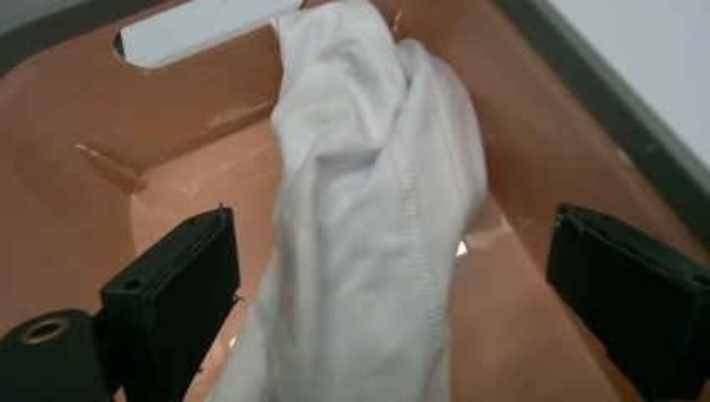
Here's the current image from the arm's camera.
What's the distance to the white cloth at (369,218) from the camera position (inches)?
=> 4.2 in.
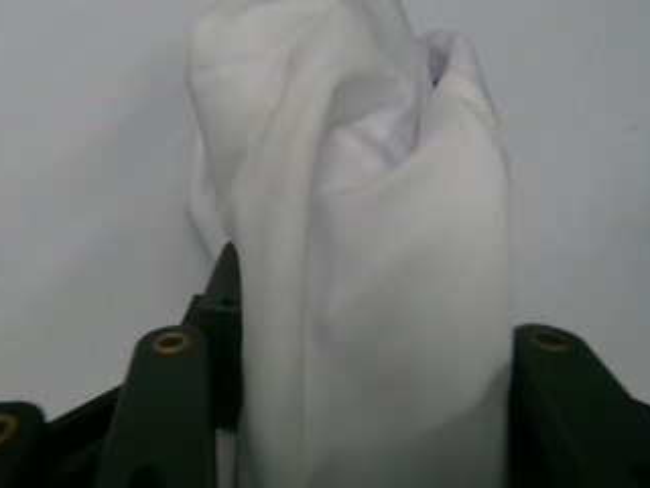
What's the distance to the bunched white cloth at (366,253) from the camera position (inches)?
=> 2.7 in.
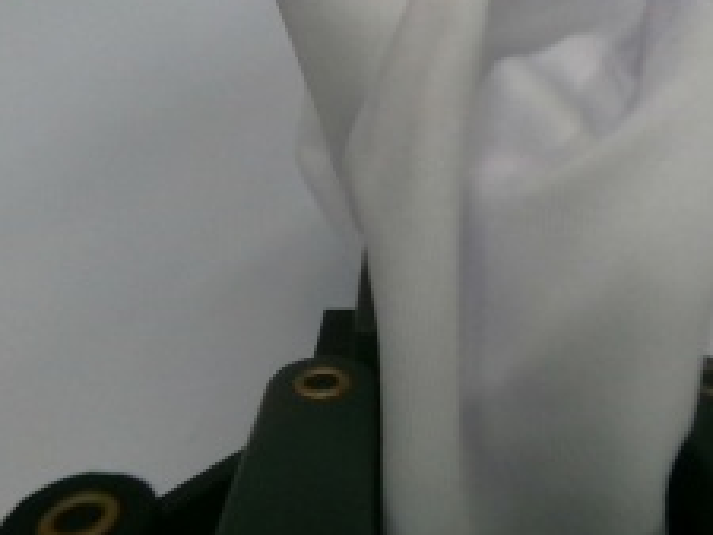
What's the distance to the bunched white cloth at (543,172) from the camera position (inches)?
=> 2.7 in.
